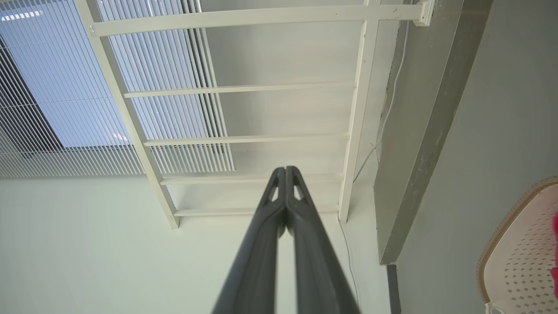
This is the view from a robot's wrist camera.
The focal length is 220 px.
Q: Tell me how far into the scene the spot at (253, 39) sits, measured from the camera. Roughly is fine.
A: Maybe 85 cm.
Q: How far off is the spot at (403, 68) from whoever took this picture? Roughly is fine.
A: That's 74 cm.
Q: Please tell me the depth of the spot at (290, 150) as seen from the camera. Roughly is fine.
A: Depth: 109 cm.
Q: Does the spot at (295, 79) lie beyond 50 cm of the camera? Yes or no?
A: yes
